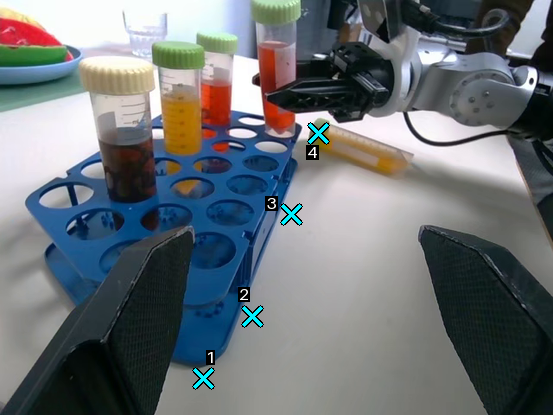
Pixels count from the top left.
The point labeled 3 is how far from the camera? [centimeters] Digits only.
29.7
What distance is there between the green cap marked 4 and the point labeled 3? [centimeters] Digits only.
14.7
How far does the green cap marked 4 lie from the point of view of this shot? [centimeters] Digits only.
40.4
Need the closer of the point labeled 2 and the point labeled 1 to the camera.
point labeled 1
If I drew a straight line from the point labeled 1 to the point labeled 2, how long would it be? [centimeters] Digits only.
4.5
